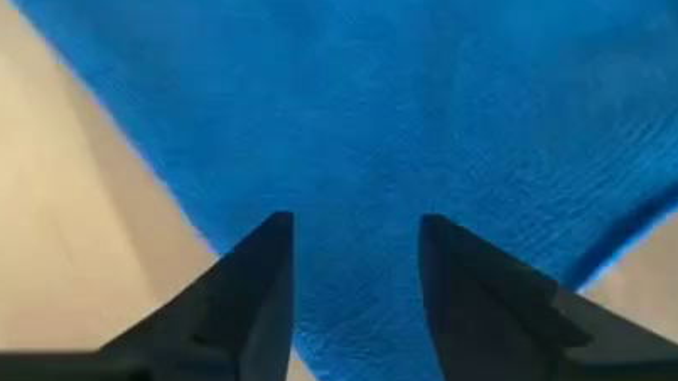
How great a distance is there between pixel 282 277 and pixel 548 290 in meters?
0.037

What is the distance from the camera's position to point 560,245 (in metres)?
0.121

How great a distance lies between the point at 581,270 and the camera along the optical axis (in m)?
0.120

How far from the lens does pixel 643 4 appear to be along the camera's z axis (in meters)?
0.117

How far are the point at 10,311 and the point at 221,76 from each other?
0.089 meters

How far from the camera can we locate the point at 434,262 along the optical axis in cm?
10.7

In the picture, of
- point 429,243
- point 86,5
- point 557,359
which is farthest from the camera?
point 86,5

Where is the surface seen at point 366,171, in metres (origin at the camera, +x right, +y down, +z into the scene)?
(0.006, -0.005, 0.128)

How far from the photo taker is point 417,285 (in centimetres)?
12.7

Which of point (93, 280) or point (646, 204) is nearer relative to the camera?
point (646, 204)

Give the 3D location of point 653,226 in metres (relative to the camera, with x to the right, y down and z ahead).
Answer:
(0.066, 0.007, 0.118)

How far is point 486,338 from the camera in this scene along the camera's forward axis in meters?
0.084

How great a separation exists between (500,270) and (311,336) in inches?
2.46

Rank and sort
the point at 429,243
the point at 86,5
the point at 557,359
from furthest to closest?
the point at 86,5
the point at 429,243
the point at 557,359

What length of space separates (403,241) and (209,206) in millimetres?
48

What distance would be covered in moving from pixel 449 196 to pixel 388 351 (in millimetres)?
38

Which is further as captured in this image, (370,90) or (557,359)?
(370,90)

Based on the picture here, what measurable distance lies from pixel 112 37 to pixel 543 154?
0.110m

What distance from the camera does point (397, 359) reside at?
0.128 m

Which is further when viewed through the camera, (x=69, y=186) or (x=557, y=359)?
(x=69, y=186)

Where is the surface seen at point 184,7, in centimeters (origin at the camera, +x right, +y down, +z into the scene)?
(-3.9, -4.6, 13.5)

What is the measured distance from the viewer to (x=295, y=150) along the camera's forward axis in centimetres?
13.1

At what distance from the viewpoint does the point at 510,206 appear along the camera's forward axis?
12.2 centimetres
